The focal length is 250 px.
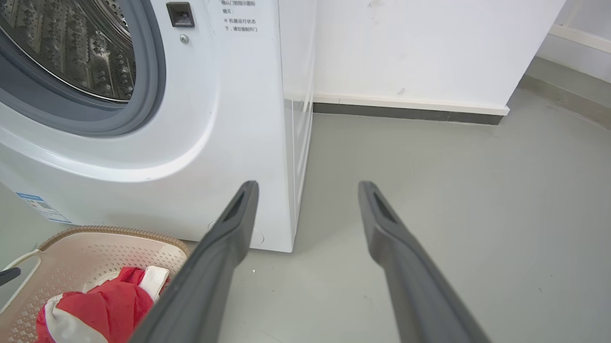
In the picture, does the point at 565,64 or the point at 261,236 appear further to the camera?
the point at 565,64

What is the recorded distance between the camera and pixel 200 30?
0.821 feet

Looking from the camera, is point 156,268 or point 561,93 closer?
point 156,268

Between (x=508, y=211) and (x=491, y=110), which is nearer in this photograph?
(x=508, y=211)

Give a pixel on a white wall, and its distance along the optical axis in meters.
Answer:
(414, 42), 0.757 meters

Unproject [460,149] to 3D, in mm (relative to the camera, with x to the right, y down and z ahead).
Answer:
(502, -71, 823)

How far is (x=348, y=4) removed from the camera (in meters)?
0.71

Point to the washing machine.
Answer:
(223,120)

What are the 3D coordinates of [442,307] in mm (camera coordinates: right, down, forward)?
(34, 34, 62)

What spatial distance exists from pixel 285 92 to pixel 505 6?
0.76 m

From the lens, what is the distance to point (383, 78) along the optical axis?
33.34 inches

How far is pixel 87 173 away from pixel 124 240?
0.14 metres

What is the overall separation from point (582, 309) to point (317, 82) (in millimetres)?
892

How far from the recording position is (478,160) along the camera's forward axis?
0.79 metres

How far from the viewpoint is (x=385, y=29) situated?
743 mm

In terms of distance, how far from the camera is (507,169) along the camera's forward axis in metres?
0.76

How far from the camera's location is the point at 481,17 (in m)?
0.69

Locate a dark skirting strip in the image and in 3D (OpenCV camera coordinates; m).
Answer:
(409,115), at (0.376, -0.205, 0.925)

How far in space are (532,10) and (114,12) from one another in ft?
3.58

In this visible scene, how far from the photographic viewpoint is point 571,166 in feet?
2.51
